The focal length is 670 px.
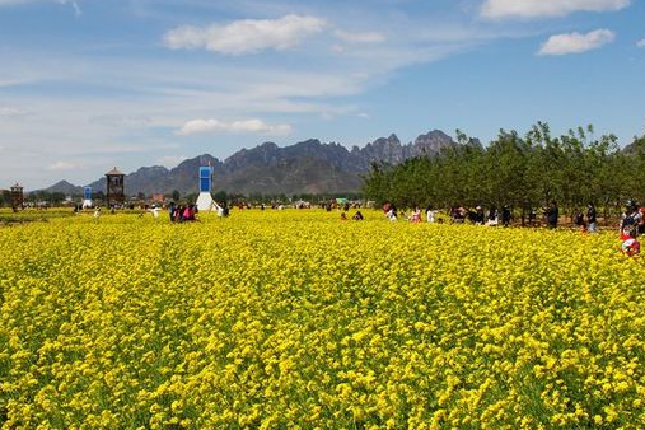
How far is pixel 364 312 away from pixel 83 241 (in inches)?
803

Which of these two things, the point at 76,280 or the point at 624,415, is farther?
the point at 76,280

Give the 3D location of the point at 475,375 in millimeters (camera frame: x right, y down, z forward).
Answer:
(1795, 1897, 7915)

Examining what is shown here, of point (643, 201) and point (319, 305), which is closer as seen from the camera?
point (319, 305)

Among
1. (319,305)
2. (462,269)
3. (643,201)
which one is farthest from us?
(643,201)

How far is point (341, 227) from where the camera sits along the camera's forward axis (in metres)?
37.3

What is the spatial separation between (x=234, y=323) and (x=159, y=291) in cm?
414

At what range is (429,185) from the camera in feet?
198

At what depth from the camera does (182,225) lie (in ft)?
135

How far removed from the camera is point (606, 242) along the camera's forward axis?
820 inches

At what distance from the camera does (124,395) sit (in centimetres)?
823

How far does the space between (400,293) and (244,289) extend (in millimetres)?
3225

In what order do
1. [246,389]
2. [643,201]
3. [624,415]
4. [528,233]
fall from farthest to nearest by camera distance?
[643,201], [528,233], [246,389], [624,415]

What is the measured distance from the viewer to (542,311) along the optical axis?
34.8 feet

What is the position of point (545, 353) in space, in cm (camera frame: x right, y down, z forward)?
(266, 165, 806)

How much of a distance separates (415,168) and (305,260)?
5401 cm

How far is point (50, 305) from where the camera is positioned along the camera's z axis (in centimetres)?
1326

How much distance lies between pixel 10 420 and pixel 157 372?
1.97m

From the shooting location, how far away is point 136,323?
37.5 feet

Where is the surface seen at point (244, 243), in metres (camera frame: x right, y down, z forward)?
(-2.86, 1.06, 24.58)

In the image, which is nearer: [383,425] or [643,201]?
[383,425]

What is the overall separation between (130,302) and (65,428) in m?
5.30

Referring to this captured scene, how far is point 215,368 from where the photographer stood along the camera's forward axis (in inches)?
324
